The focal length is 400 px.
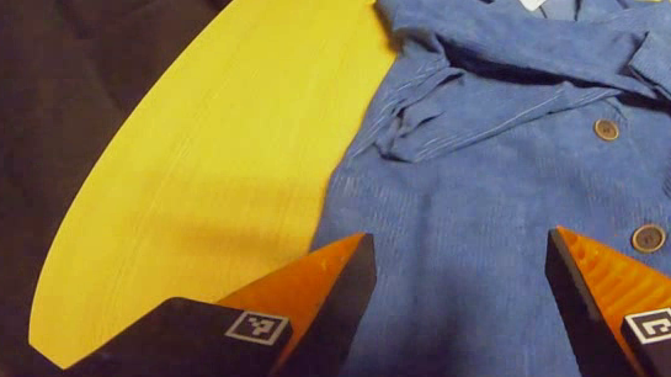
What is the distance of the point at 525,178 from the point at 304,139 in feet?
0.584

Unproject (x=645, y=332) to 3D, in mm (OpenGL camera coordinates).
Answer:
(64, -43, -64)

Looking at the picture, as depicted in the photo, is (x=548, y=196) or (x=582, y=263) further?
(x=548, y=196)

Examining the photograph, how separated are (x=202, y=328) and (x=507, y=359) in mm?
174

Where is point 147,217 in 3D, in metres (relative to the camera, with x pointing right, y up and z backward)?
(-0.159, -0.036, -0.304)

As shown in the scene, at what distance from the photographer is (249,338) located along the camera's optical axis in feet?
0.294

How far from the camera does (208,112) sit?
368mm

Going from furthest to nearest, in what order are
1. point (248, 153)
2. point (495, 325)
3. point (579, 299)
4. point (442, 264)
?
point (248, 153), point (442, 264), point (495, 325), point (579, 299)

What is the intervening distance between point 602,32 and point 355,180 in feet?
1.047

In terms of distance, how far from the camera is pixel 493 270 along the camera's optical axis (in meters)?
0.225

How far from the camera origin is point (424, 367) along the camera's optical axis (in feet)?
0.659

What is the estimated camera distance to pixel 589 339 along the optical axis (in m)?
0.087

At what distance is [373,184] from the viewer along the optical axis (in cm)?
27.9

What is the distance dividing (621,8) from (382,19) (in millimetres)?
322

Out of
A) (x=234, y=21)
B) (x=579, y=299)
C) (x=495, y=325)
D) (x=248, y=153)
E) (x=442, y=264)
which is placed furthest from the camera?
(x=234, y=21)

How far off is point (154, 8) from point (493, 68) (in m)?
0.685

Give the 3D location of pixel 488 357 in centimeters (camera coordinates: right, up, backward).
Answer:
(7.5, -11.4, -19.6)

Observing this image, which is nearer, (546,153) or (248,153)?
(546,153)

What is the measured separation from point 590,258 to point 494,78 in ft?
0.791

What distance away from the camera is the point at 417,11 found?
351 mm

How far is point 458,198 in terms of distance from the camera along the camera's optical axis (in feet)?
0.845

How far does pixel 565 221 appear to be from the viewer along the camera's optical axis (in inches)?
9.08

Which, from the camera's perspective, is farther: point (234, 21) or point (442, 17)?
point (234, 21)
